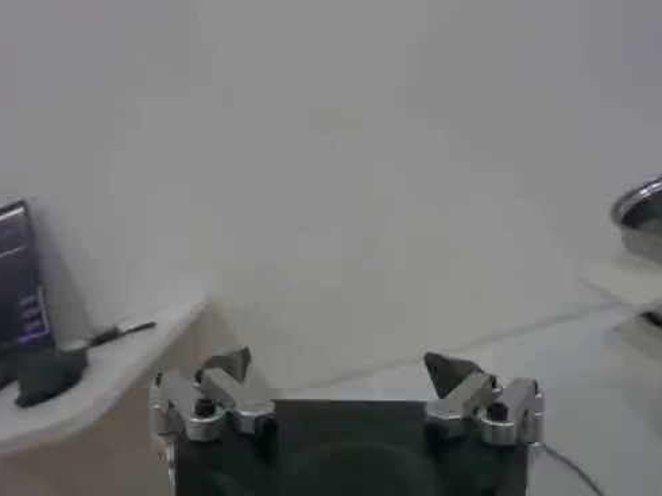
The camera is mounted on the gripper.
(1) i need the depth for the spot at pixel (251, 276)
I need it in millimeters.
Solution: ~719 mm.
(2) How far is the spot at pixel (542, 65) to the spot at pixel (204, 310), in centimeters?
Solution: ~62.2 cm.
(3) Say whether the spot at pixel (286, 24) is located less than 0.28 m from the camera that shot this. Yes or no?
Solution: No.
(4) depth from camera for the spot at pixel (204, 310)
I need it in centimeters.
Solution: ~73.6 cm.
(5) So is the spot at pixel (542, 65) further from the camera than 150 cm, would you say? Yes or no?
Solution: No.
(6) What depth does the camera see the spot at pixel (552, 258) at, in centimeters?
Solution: ~66.8 cm.
